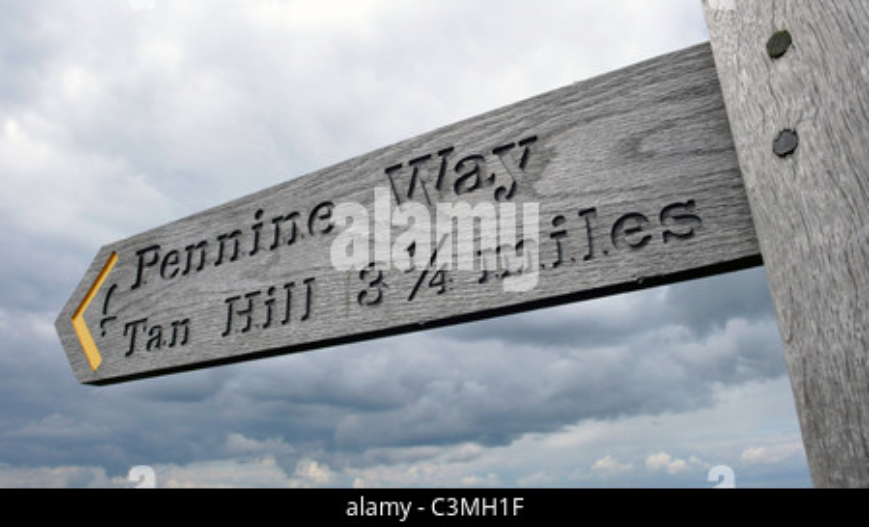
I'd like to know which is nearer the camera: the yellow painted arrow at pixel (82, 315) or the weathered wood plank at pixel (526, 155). the weathered wood plank
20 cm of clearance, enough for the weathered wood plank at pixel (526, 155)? yep
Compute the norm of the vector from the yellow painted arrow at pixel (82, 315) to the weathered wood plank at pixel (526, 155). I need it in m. Approximately 0.549 m.
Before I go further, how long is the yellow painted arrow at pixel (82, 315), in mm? Estimated 129 mm.
